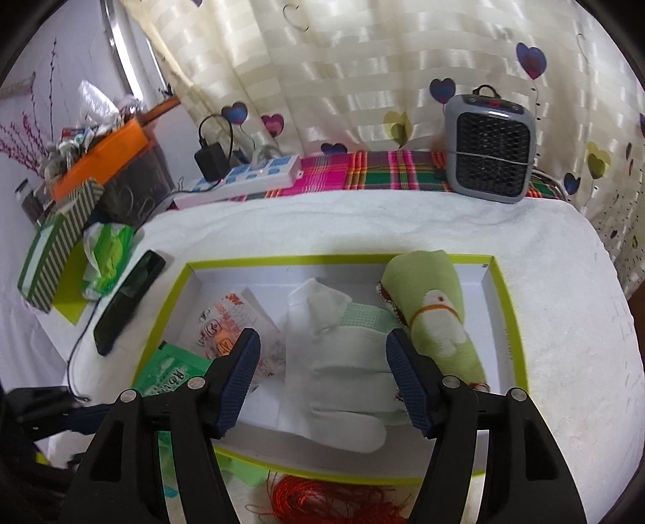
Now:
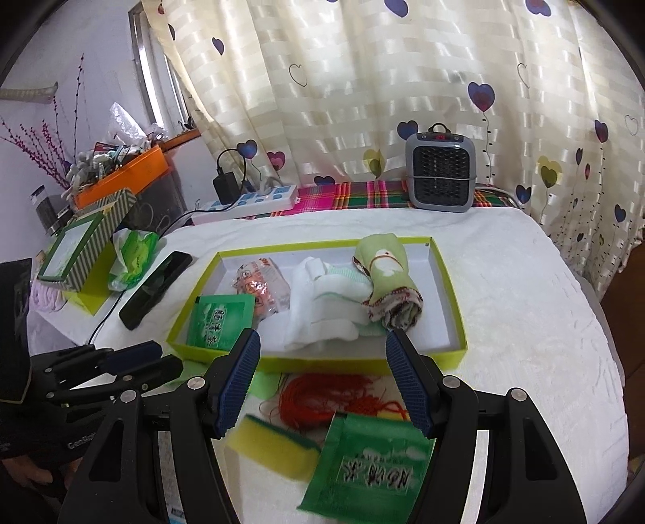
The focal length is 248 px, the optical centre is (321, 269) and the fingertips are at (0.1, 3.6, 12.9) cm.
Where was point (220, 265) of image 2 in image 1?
[193, 279]
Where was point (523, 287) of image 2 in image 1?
[586, 328]
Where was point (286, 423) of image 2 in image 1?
[281, 520]
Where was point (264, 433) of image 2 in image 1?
out of view
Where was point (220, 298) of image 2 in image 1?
[183, 355]
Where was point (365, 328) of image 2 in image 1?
[393, 415]
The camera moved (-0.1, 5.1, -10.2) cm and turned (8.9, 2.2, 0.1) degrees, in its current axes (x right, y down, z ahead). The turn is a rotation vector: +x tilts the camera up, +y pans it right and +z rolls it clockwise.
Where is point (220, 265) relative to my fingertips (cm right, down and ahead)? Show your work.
Same point in image 1: (193, 279)
Lens distortion: small
Without the rotation = (193, 279) rotated by (-8.9, -2.2, -0.1) degrees = (178, 319)
Parallax in y = 319 - 265 = 54 px
Pixels from centre = 319 - 269 = 50 px
Depth = (focal length · move down - pixels from centre · move ahead) / parallax = (248 · 5.1 - 50 · (-10.2)) / 54 = (1264.8 - (-510)) / 54 = 1774.8 / 54 = 32.9 cm
Right of the camera ≈ -14.1 cm
Down from the camera ≈ -0.6 cm
From the fingertips = (right, down, depth) - fingertips = (-14.1, -0.6, 32.9) - (0.1, 3.6, 12.9) = (-14.2, -4.2, 20.0) cm
Would closing now pinch that exact spot? no
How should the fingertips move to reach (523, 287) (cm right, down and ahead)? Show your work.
Same point in image 1: (586, 328)
Lens distortion: too large to triangulate
Estimated depth ≈ 22.0 cm
Right of the camera ≈ 23.9 cm
Down from the camera ≈ 2.1 cm
From the fingertips = (right, down, depth) - fingertips = (23.9, 2.1, 22.0) - (0.1, 3.6, 12.9) = (23.8, -1.5, 9.1) cm
Would closing now pinch that exact spot? no
